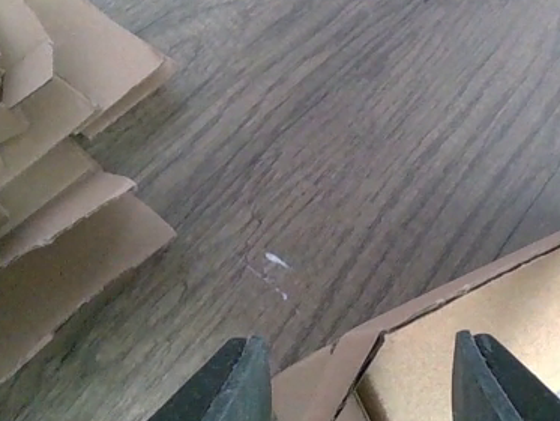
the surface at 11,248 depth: 9.3 inches
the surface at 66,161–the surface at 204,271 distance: 3.2 inches
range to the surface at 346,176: 11.9 inches
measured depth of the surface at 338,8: 13.5 inches
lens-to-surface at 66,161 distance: 11.2 inches
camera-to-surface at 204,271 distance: 11.0 inches
